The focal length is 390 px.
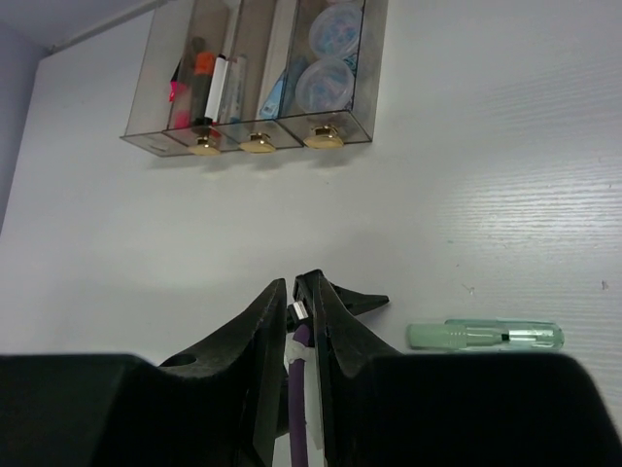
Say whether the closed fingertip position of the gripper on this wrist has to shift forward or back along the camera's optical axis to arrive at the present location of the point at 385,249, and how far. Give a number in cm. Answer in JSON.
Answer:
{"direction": "forward", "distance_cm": 21.5}

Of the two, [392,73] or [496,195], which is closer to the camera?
[496,195]

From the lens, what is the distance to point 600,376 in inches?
10.70

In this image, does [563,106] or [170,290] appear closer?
[563,106]

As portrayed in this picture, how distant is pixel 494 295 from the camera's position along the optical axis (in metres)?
0.314

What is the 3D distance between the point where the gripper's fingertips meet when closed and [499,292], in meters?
0.229

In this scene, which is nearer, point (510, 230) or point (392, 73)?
point (510, 230)

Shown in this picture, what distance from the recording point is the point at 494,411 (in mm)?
31

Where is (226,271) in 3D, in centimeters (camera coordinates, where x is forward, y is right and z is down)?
(44.5, -9.9, 4.1)

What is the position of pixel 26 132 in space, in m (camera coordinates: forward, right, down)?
(0.740, -0.558, -0.202)

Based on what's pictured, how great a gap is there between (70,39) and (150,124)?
44.6 centimetres

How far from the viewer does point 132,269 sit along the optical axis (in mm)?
520

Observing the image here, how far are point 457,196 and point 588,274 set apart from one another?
0.384 feet

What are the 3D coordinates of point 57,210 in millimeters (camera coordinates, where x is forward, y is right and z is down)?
(634, -425, -43)

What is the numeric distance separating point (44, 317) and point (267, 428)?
645mm

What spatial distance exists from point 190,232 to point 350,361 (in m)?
0.444

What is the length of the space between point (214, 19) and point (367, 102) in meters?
0.315

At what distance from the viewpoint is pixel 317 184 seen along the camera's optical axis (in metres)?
0.415

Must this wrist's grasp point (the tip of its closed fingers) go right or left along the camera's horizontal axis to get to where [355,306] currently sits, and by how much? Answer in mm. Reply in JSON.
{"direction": "right", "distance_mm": 39}

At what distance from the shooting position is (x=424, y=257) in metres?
0.346

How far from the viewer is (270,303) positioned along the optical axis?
0.372 ft

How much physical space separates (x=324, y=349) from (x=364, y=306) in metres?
0.240

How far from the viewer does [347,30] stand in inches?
14.64

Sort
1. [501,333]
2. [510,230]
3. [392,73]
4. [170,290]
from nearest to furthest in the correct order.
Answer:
[501,333] < [510,230] < [392,73] < [170,290]

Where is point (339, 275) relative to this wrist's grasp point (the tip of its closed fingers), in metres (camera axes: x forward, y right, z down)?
(0.231, 0.032, 0.019)

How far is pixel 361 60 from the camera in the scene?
0.358 meters

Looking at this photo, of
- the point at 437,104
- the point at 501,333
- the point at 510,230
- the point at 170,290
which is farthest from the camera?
the point at 170,290
